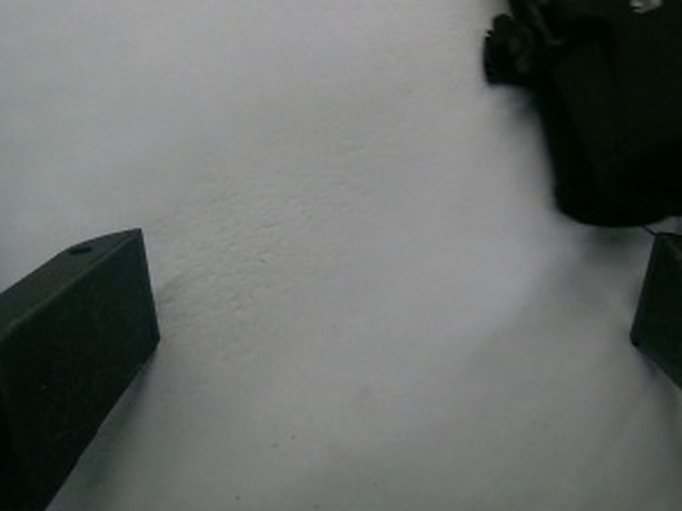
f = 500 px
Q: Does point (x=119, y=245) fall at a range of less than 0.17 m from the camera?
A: Yep.
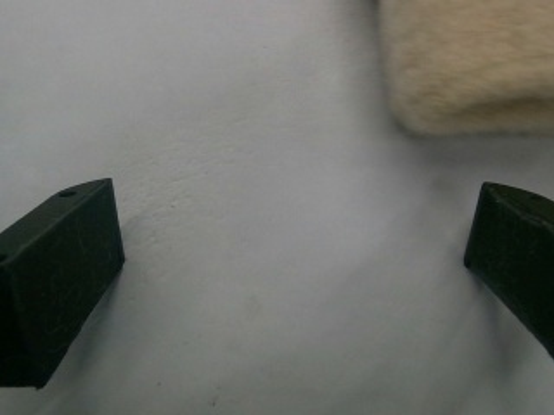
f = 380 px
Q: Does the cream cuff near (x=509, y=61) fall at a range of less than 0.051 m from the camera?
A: Nope.
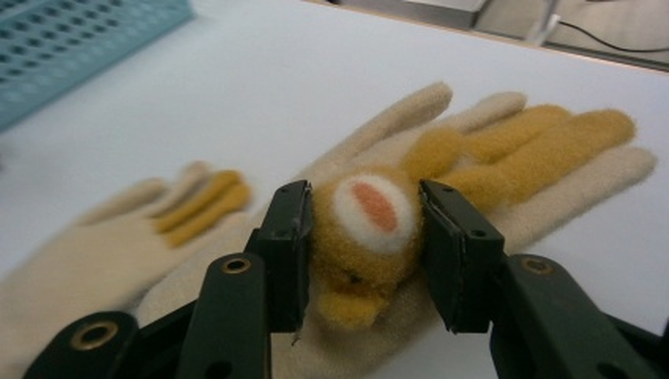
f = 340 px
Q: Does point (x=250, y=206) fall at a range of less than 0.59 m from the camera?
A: Yep.
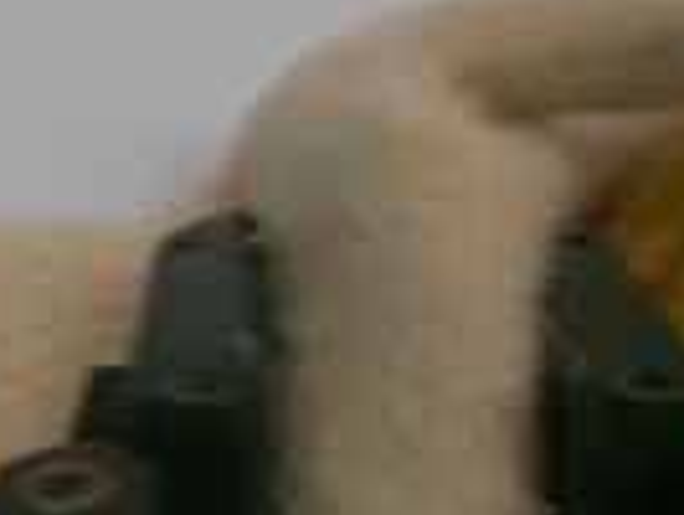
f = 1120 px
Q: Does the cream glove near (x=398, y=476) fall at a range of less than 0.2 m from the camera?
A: Yep.
